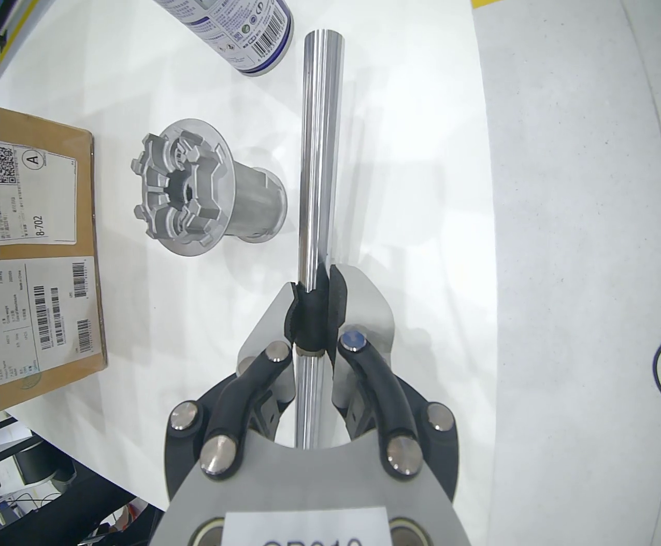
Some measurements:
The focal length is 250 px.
The spot at [228, 395] is at a depth of 2.5 inches.
The shiny metal rod at [319, 155] is at a depth of 3.9 inches.
The spray can at [242, 30] is at a depth of 4.5 inches.
The spot at [370, 325] is at a depth of 3.4 inches.
The box at [44, 249] is at a depth of 7.6 inches.
The spot at [475, 416] is at a depth of 5.1 inches.
In camera coordinates, the spot at [166, 158] has a depth of 4.2 inches.
